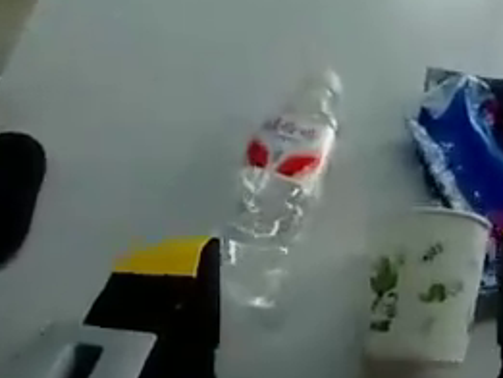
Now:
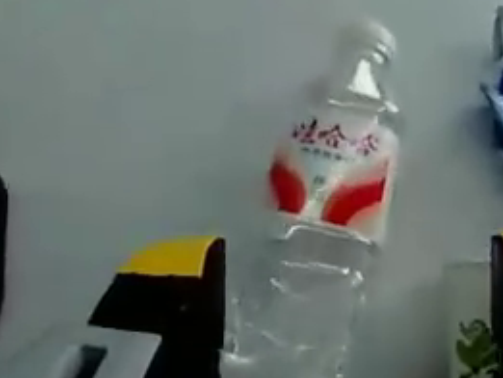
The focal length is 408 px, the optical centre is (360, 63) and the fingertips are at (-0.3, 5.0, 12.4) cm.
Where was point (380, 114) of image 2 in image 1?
[324, 117]
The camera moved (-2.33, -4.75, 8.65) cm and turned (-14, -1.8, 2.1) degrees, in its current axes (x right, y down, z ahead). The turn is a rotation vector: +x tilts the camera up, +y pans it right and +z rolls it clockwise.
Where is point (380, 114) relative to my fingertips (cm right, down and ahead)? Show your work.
In image 1: (324, 117)
Lens distortion: small
Corrected for the turn = (324, 117) rotated by (14, 1.8, -2.1) degrees = (337, 18)
Shift in y = 18 - 114 = -96 px
Pixels from centre = 18 - 63 = -45 px
Depth = (focal length * move down - pixels from centre * move ahead) / shift = (408 * (-4.75) - (-45) * 8.65) / (-96) = (-1938 - (-389.25)) / (-96) = -1548.75 / (-96) = 16.1 cm
Right of the camera = (x - centre x) * depth / focal length = (380 - 360) * 16.1 / 408 = 0.8 cm
Down from the camera = (y - centre y) * depth / focal length = (114 - 63) * 16.1 / 408 = 2.0 cm
Offset = (right, down, depth) - fingertips = (0.8, 2.0, 16.1) - (-0.3, 5.0, 12.4) = (1.1, -3.0, 3.7) cm
Is that point where the fingertips would close? no
